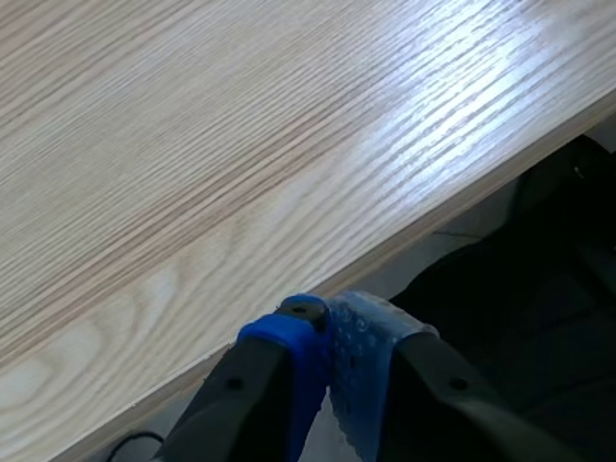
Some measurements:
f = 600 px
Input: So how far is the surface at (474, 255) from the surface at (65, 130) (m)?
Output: 0.279 m
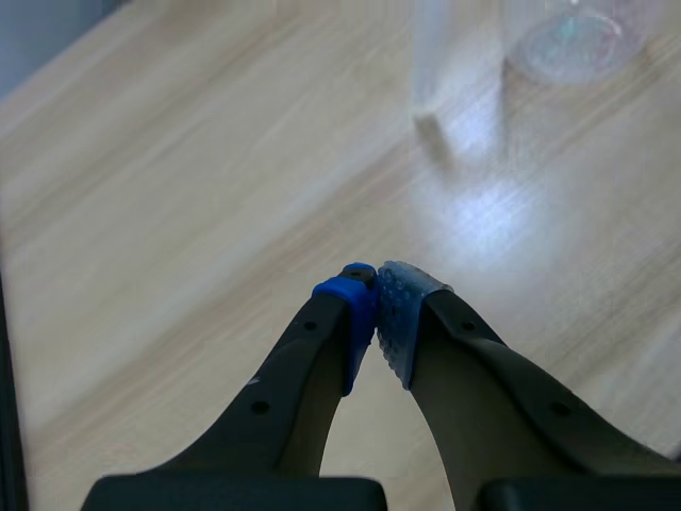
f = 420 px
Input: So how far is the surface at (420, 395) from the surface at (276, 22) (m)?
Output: 0.354 m
